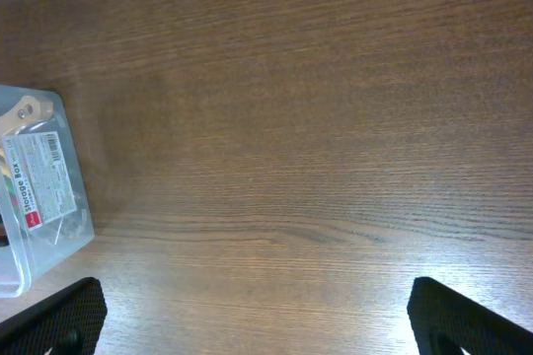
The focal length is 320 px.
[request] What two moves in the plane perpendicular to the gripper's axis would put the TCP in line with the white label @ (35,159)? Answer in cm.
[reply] Left by 19.4 cm and down by 3.2 cm
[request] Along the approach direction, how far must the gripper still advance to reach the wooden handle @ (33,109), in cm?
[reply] ~21.5 cm
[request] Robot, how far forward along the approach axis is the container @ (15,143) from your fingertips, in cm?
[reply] ~17.8 cm
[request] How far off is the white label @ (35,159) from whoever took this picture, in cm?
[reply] ~28.1 cm
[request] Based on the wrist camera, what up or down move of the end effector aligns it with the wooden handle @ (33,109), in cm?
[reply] Up by 0.6 cm
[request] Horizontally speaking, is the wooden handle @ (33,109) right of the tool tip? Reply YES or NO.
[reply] NO
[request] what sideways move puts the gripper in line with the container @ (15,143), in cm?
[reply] Left by 19.9 cm
